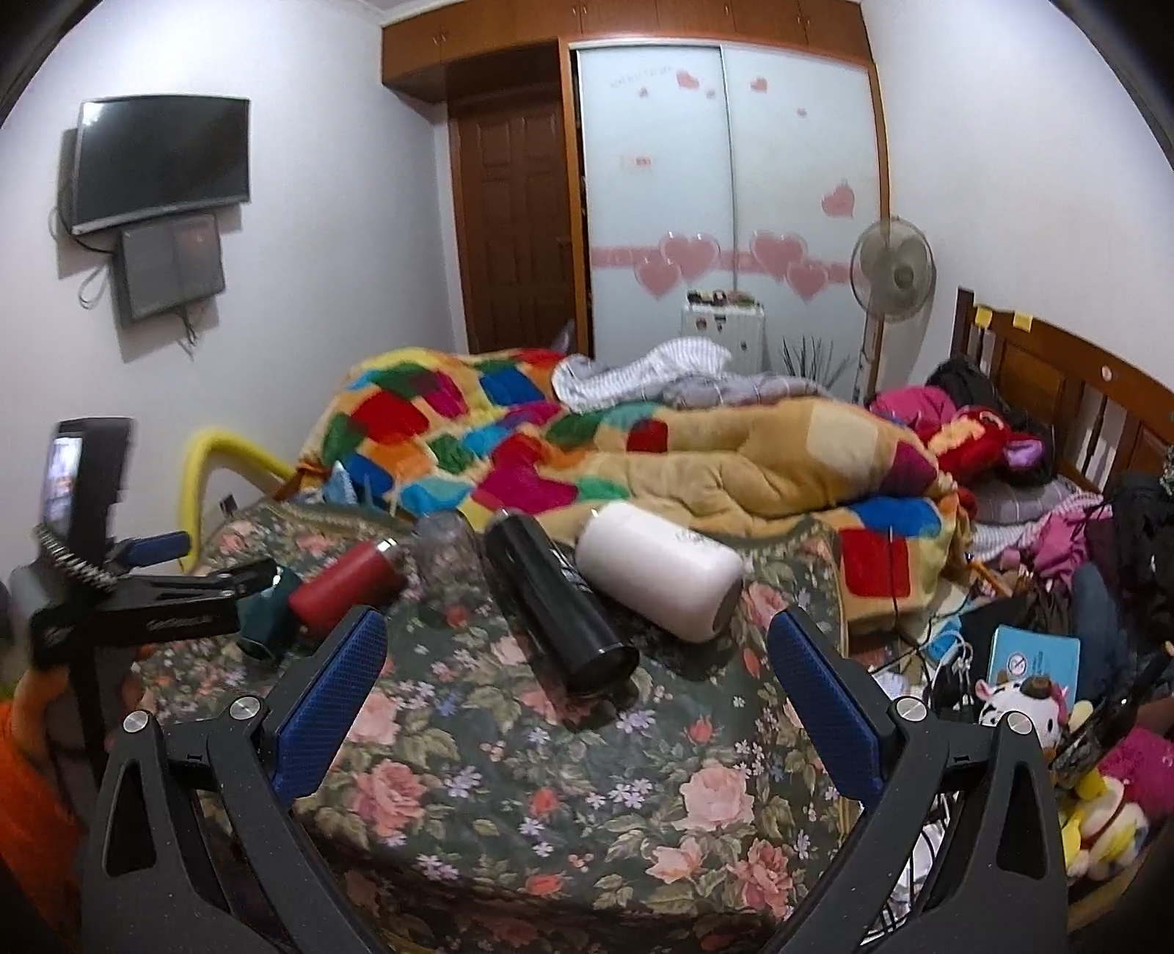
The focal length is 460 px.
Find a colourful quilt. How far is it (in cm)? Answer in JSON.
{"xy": [588, 448], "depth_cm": 88.5}
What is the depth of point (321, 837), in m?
0.228
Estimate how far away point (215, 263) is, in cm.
99.5
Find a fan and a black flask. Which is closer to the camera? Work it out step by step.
Fan: at (891, 271), depth ≈ 127.6 cm
Black flask: at (558, 595), depth ≈ 35.3 cm
Depths: 35.3 < 127.6
Closer to the camera: black flask
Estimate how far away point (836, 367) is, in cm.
197.2
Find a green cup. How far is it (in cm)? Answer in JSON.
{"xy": [265, 613], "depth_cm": 35.9}
